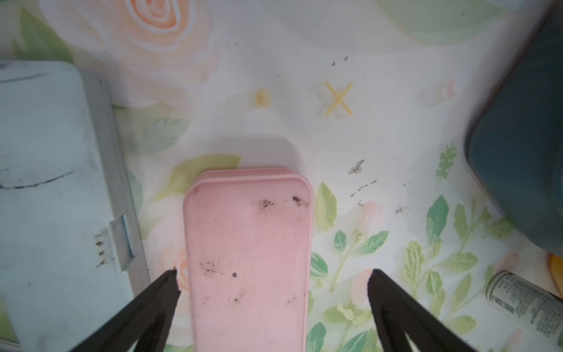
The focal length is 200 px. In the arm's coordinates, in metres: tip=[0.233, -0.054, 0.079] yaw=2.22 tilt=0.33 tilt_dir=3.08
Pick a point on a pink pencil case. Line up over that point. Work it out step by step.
Pink pencil case: pixel (247, 208)
Going straight down, the gripper lands at: (263, 238)
Error right in the image ≈ -0.010 m
Error up in the image ≈ 0.021 m
Image right, in the arm's axes = (cos(yaw), sin(yaw)) = (cos(2.22), sin(2.22)) = (-0.605, 0.797)
Image up, in the arm's axes = (-sin(yaw), cos(yaw)) = (-0.797, -0.605)
Move = error right * image right + error up * image up = -0.010 * (-0.605, 0.797) + 0.021 * (-0.797, -0.605) = (-0.011, -0.021) m
New position = tip + move = (0.233, -0.054) + (-0.011, -0.021) = (0.222, -0.075) m
Distance to move = sqrt((-0.011)^2 + (-0.021)^2) = 0.024 m
Lined up before moving (within 0.02 m)? 0.024 >= 0.02, so no
